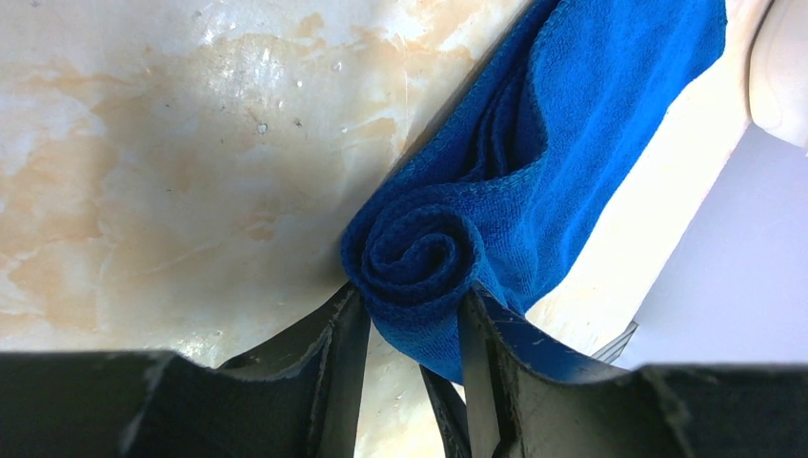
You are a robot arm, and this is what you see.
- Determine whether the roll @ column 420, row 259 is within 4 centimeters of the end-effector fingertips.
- yes
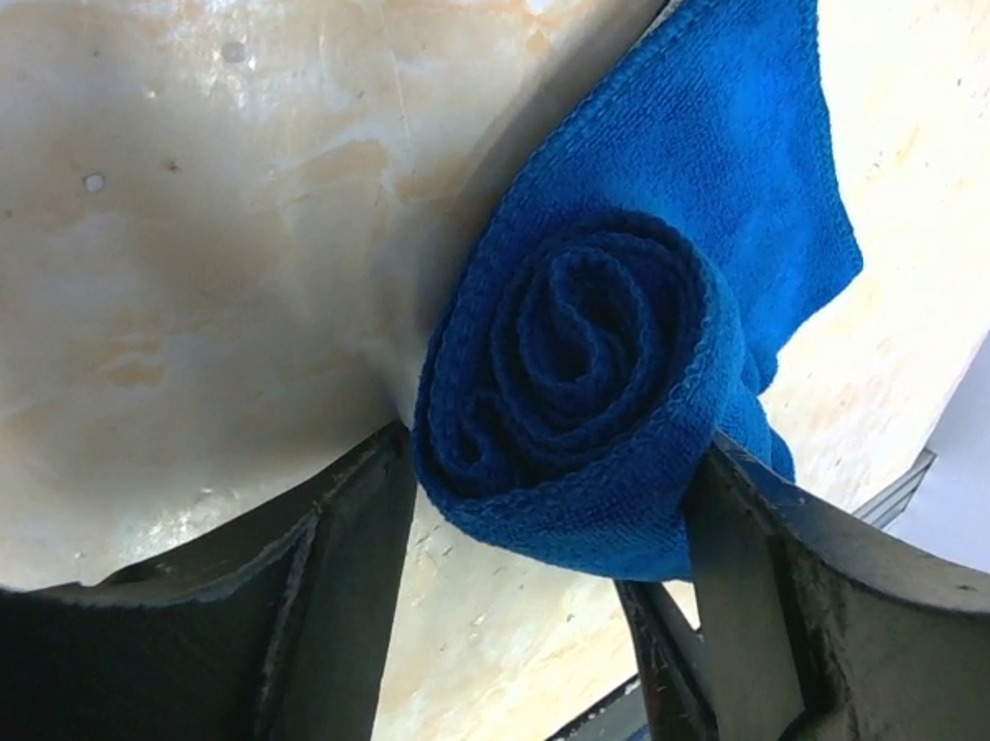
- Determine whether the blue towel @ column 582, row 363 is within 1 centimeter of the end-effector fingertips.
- no
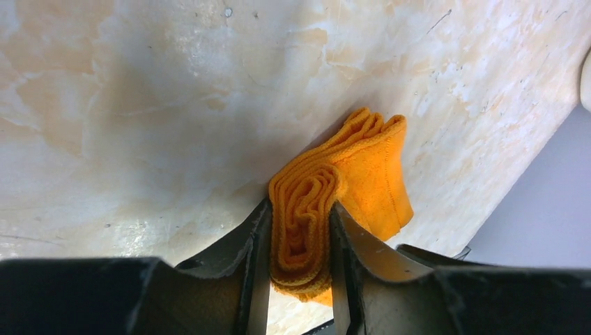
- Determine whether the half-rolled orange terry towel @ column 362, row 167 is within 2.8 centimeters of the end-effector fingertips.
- no
